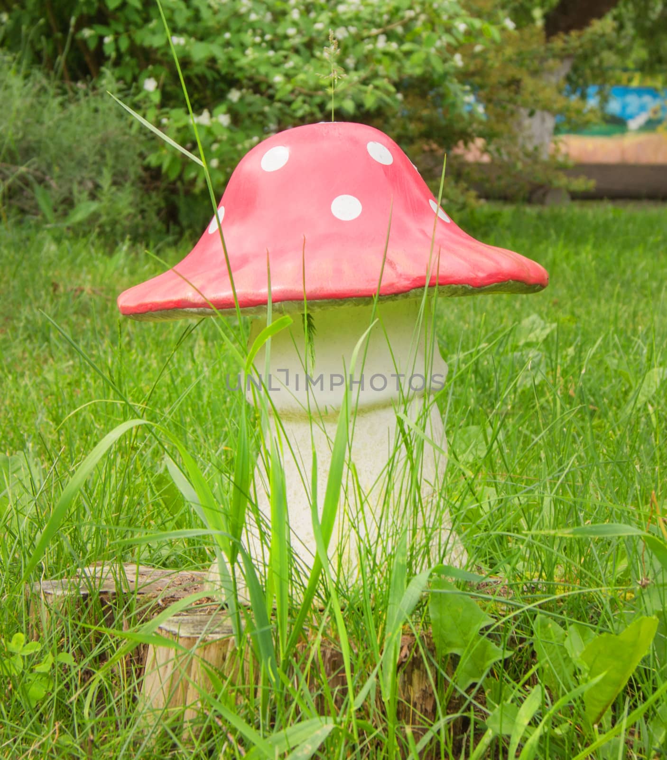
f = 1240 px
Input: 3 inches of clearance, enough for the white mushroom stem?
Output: No.
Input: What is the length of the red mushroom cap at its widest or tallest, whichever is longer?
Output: ~12.4 inches.
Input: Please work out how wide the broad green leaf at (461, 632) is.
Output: ~1.6 inches.
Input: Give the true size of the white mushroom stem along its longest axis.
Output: ~8.5 inches.
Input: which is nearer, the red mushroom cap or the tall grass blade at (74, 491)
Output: The tall grass blade.
